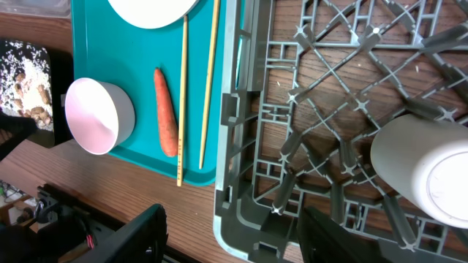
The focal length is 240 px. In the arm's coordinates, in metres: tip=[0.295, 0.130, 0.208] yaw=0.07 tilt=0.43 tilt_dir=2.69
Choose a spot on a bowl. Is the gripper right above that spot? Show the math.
Bowl: pixel (99, 112)
Where the gripper would land: (298, 124)
Gap right in the image ≈ -0.330 m
Gap up in the image ≈ -0.002 m
Image right, in the arm's axes = (cos(yaw), sin(yaw)) = (cos(0.07), sin(0.07)) = (0.998, 0.070)
Image up, in the arm's axes = (-sin(yaw), cos(yaw)) = (-0.070, 0.998)
Move = gap right × image right + gap up × image up = -0.330 × (0.998, 0.070) + (-0.002) × (-0.070, 0.998) = (-0.329, -0.025) m
Target = tip + move = (0.295, 0.130) + (-0.329, -0.025) = (-0.034, 0.105) m
Distance to move = √((-0.329)² + (-0.025)²) = 0.330 m
Lined up (within 0.02 m)? 0.330 ≥ 0.02, so no
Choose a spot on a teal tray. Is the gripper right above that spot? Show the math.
Teal tray: pixel (121, 50)
Where the gripper would land: (298, 124)
Gap right in the image ≈ -0.278 m
Gap up in the image ≈ 0.098 m
Image right, in the arm's axes = (cos(yaw), sin(yaw)) = (cos(0.07), sin(0.07)) = (0.998, 0.070)
Image up, in the arm's axes = (-sin(yaw), cos(yaw)) = (-0.070, 0.998)
Move = gap right × image right + gap up × image up = -0.278 × (0.998, 0.070) + 0.098 × (-0.070, 0.998) = (-0.284, 0.078) m
Target = tip + move = (0.295, 0.130) + (-0.284, 0.078) = (0.011, 0.208) m
Distance to move = √((-0.284)² + 0.078²) = 0.295 m
Lined up (within 0.02 m)? 0.295 ≥ 0.02, so no
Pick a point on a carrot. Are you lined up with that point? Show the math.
Carrot: pixel (166, 119)
Where the gripper would land: (298, 124)
Gap right in the image ≈ -0.181 m
Gap up in the image ≈ -0.003 m
Image right, in the arm's axes = (cos(yaw), sin(yaw)) = (cos(0.07), sin(0.07)) = (0.998, 0.070)
Image up, in the arm's axes = (-sin(yaw), cos(yaw)) = (-0.070, 0.998)
Move = gap right × image right + gap up × image up = -0.181 × (0.998, 0.070) + (-0.003) × (-0.070, 0.998) = (-0.180, -0.016) m
Target = tip + move = (0.295, 0.130) + (-0.180, -0.016) = (0.115, 0.114) m
Distance to move = √((-0.180)² + (-0.016)²) = 0.181 m
Lined up (within 0.02 m)? 0.181 ≥ 0.02, so no
